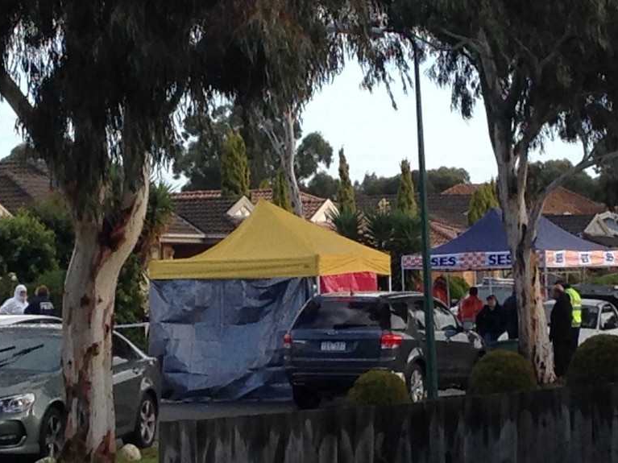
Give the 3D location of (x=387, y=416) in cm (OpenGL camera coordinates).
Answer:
(59, -139, -944)

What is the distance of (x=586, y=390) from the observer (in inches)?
403

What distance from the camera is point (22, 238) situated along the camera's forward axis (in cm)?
3052

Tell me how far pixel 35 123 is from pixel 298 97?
2484 mm

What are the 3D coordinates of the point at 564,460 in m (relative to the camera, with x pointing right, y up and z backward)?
(2.06, -1.85, -10.15)

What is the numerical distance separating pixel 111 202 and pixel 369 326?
7.01 m

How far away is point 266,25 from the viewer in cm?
1114

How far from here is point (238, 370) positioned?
20.3 m

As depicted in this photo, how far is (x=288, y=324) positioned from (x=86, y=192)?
9.05m

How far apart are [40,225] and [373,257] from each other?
13.0 metres

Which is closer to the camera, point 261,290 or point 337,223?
point 261,290

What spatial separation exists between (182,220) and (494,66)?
2017cm

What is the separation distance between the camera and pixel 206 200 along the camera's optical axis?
151ft

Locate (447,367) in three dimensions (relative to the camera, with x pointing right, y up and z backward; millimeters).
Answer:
(2143, -2106, -19435)

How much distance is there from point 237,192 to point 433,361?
125 feet

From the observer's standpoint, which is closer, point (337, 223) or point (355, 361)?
point (355, 361)

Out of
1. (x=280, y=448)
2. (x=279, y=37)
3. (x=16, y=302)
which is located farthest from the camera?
(x=16, y=302)

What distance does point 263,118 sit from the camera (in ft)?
41.0

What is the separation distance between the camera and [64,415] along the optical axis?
43.0ft

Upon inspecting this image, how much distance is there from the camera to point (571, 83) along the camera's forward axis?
21.2 m

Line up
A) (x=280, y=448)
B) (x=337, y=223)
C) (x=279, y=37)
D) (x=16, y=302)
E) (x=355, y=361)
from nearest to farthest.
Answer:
(x=280, y=448)
(x=279, y=37)
(x=355, y=361)
(x=16, y=302)
(x=337, y=223)

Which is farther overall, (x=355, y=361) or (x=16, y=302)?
(x=16, y=302)

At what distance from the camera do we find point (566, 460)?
10154mm
